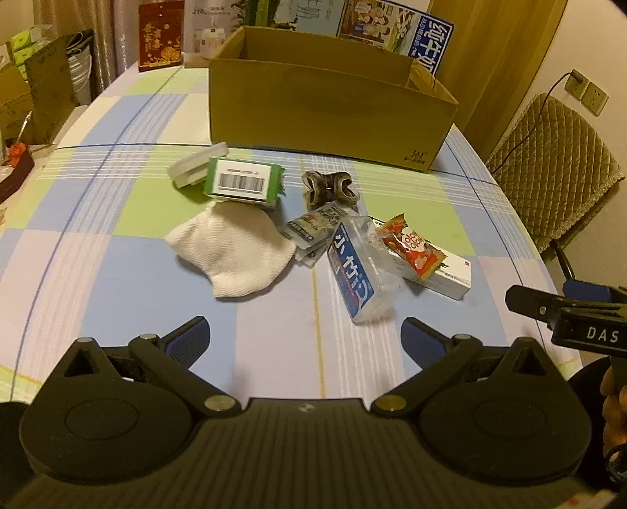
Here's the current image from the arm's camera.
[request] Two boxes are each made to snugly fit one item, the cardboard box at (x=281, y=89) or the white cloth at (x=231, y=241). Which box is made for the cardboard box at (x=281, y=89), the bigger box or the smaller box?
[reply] the bigger box
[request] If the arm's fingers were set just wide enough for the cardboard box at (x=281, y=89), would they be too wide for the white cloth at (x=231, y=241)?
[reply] yes
